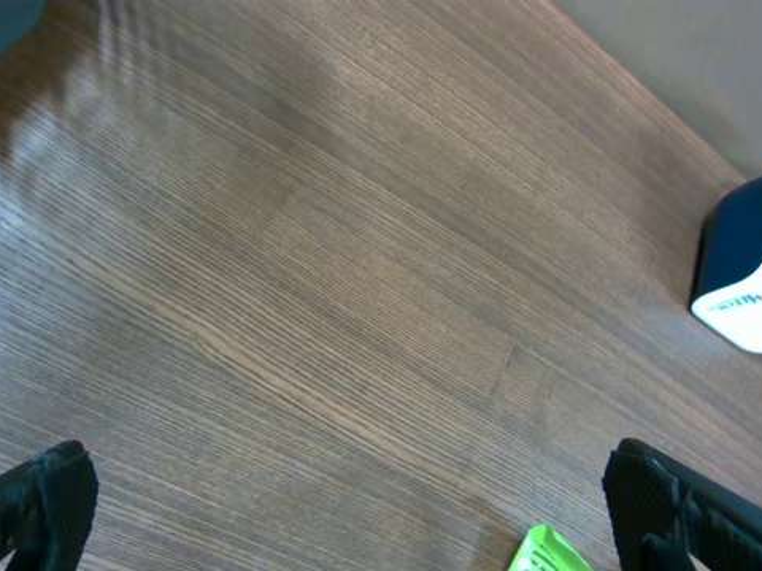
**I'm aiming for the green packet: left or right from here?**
right

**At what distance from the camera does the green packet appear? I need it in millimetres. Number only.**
273

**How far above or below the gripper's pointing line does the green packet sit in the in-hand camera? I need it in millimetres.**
171 down

